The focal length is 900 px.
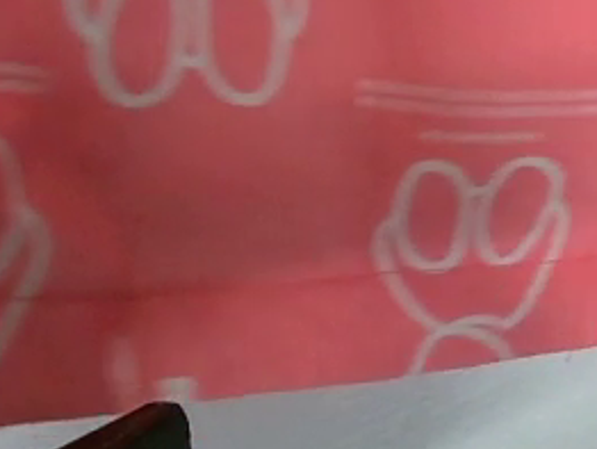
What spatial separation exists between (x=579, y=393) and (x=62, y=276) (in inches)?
5.82

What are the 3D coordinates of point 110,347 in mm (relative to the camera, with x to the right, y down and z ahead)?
(-34, 23, 173)

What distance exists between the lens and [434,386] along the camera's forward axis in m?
0.221

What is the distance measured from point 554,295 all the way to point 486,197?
29 mm

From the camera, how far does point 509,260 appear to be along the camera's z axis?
189 mm

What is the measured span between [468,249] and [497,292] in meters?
0.012

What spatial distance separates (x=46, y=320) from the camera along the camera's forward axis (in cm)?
16.8

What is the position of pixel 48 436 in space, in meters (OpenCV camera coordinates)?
(-0.048, 0.041, 0.181)

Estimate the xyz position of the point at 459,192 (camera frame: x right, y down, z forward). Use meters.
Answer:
(0.033, -0.007, 0.182)

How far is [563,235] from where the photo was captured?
0.189 m

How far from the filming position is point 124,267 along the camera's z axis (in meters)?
0.172

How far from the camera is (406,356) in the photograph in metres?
0.190

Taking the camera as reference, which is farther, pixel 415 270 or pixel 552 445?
pixel 552 445

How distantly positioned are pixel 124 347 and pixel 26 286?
2.1cm

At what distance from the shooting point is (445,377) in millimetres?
221

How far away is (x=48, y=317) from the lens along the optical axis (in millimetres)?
168

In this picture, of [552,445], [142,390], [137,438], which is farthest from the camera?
[552,445]

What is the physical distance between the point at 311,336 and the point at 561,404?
0.312 ft

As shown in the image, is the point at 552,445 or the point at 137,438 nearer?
the point at 137,438

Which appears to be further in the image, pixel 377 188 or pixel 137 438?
pixel 377 188

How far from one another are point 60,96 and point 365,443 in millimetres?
107

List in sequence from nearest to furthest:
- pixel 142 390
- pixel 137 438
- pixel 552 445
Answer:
1. pixel 137 438
2. pixel 142 390
3. pixel 552 445

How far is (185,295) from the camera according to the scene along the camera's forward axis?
0.581ft
